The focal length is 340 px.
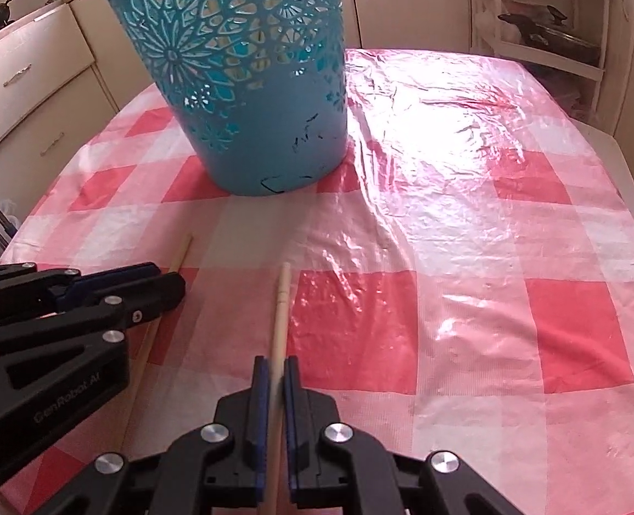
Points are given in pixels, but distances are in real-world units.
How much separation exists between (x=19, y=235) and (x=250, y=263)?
0.256m

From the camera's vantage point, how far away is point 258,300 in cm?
15.3

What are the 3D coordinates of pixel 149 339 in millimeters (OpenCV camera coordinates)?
(-81, 39, 145)

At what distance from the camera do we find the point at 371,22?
2.911 feet

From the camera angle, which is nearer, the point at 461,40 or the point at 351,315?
the point at 351,315

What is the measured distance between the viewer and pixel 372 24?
0.893 meters

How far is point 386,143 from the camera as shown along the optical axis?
0.724 ft

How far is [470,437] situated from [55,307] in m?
0.172

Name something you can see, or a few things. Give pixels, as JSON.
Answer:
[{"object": "white shelf rack", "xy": [546, 0]}]

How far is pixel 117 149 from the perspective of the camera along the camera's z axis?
0.289 metres

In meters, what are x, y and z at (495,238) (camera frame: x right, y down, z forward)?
(0.093, -0.011, 0.158)

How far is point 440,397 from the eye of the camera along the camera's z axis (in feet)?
0.368

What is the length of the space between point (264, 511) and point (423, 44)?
119.5cm

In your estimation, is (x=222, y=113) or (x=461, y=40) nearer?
(x=222, y=113)

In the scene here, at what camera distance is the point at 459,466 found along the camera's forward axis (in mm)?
63

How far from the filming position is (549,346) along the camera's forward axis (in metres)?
0.116

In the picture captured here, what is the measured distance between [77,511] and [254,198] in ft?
0.604

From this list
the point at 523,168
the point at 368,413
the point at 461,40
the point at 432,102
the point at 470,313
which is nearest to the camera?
the point at 368,413
